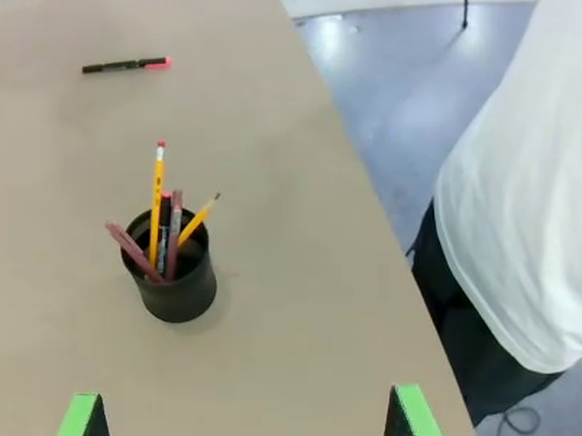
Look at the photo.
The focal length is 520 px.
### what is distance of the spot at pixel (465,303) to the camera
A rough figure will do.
about 73 centimetres

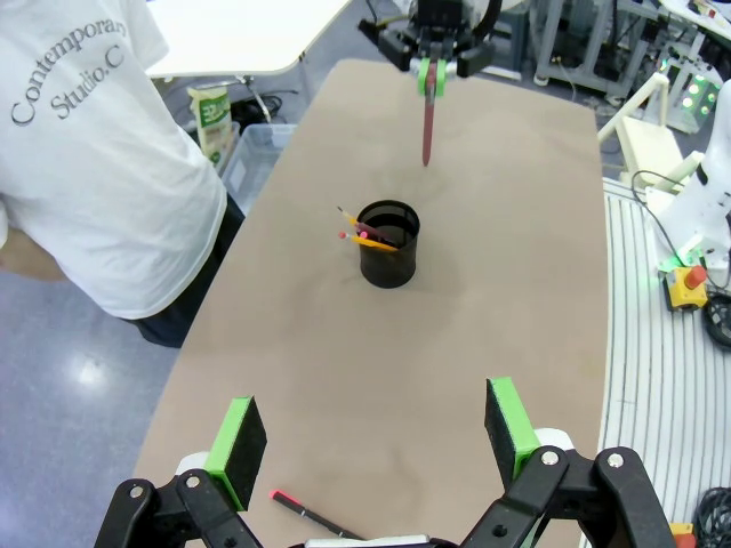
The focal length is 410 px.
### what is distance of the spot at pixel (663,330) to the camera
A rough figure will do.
about 67 centimetres

